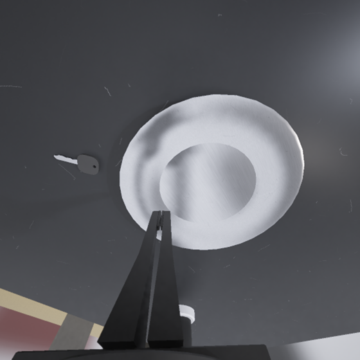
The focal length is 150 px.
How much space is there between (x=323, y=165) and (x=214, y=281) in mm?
311

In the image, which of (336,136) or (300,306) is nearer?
(336,136)

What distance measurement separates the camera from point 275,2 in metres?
0.120

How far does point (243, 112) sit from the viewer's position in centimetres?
14.8

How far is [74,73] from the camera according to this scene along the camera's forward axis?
0.145 m

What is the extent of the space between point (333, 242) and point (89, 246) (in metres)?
0.444

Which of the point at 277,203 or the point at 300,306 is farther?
the point at 300,306

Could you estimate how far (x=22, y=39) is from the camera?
0.437ft

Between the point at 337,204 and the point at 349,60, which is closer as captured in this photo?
the point at 349,60

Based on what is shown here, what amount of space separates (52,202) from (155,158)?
183 millimetres

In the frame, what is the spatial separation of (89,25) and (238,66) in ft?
0.449

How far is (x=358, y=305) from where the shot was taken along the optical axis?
39.0 centimetres

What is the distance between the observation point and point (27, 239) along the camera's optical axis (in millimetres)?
273

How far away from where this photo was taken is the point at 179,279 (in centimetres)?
33.7

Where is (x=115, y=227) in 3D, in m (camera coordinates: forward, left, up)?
(0.254, 0.110, -0.082)

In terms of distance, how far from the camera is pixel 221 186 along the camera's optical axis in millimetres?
204

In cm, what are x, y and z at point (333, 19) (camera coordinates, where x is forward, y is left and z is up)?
(12.4, -12.8, 13.4)
